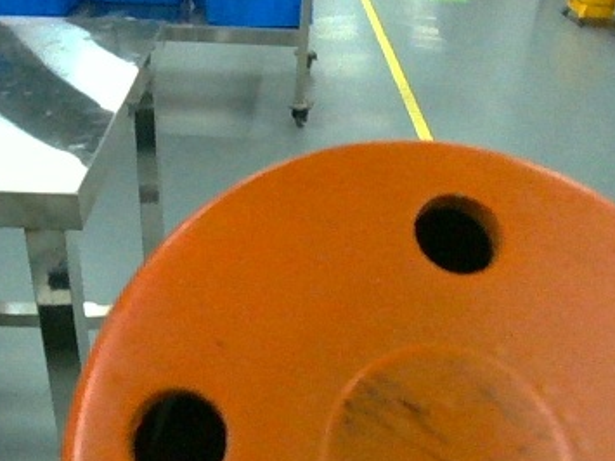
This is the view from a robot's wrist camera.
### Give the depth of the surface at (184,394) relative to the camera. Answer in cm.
~7.1 cm

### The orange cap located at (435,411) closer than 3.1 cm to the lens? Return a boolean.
False

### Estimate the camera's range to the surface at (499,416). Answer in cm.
~6.9 cm

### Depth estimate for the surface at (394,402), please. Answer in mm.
~70 mm

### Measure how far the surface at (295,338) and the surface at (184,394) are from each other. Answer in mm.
~13 mm

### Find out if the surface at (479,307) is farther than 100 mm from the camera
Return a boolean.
False

